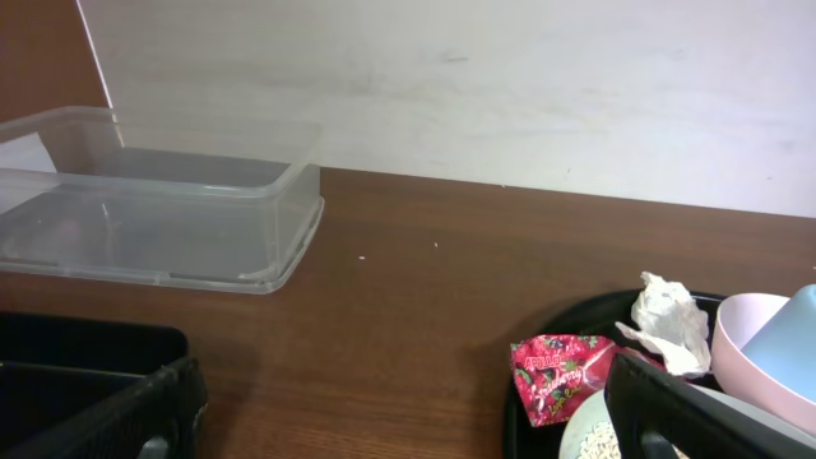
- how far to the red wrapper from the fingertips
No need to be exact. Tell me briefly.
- I estimate 241 millimeters.
